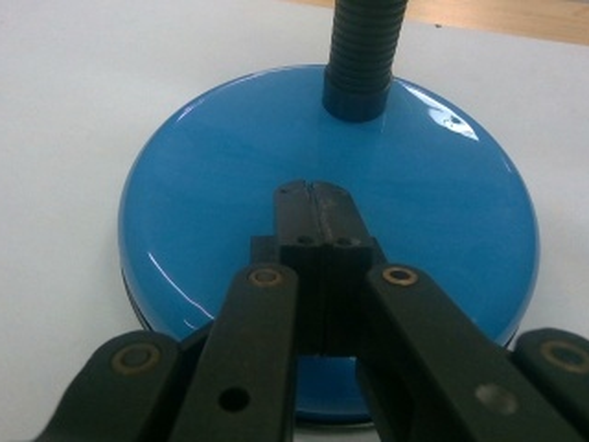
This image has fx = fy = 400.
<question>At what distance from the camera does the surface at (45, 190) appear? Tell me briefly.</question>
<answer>158 mm from the camera.</answer>
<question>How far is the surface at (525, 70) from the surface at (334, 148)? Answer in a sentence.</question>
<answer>It comes to 143 mm.</answer>
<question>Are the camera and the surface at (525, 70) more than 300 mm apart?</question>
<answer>no</answer>
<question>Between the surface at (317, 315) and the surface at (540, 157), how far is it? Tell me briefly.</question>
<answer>About 149 mm, straight-line.</answer>
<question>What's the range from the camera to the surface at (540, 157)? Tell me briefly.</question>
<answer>Looks like 180 mm.</answer>
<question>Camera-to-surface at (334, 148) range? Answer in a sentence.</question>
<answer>I'd estimate 142 mm.</answer>
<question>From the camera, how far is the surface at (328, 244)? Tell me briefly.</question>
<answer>Approximately 82 mm.</answer>
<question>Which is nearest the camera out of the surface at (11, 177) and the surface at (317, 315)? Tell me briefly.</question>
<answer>Going with the surface at (317, 315).</answer>
